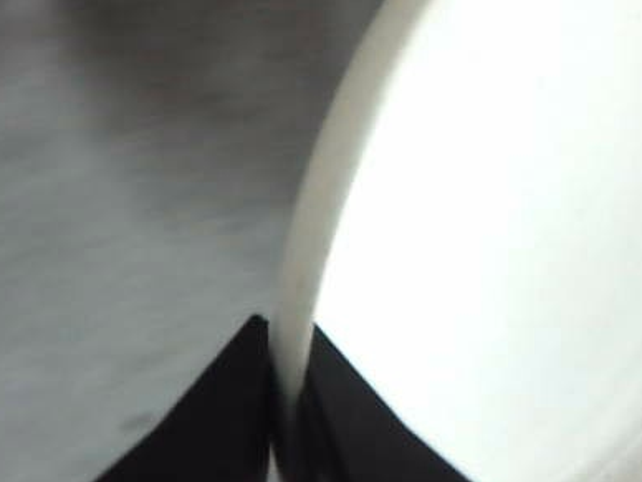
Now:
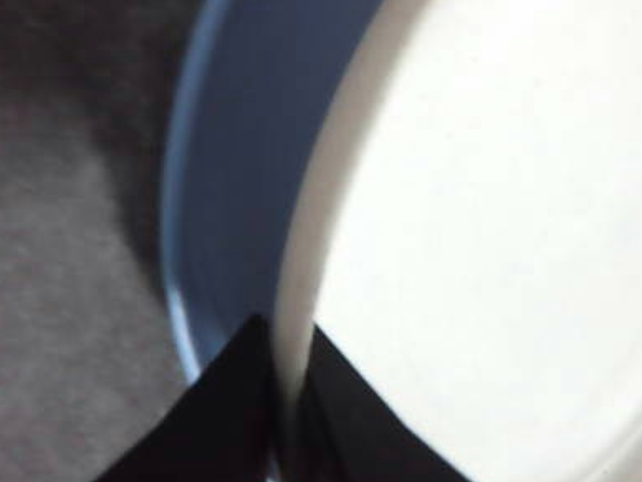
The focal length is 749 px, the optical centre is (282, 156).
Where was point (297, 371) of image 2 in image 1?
on the gripper
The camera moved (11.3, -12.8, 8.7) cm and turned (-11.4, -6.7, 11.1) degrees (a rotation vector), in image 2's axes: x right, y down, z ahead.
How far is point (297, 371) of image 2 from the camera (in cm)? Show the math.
Match in image 1: it moves with the camera, so can't triangulate
Estimated depth ~ 9.7 cm
